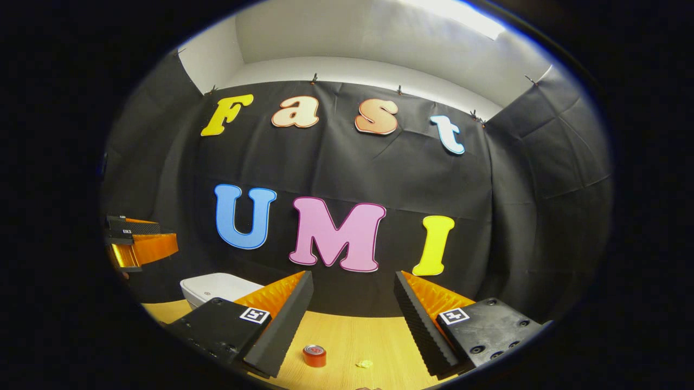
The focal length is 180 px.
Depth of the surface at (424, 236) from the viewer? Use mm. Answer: Approximately 667 millimeters.
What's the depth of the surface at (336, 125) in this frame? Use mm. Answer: I'd estimate 709 millimeters.
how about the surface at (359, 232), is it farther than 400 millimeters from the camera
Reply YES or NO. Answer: YES
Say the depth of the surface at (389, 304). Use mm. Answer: Around 637 millimeters.
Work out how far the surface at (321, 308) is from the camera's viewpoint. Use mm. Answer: Somewhere near 634 millimeters.
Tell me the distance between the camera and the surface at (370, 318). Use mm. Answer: That's 657 millimeters.
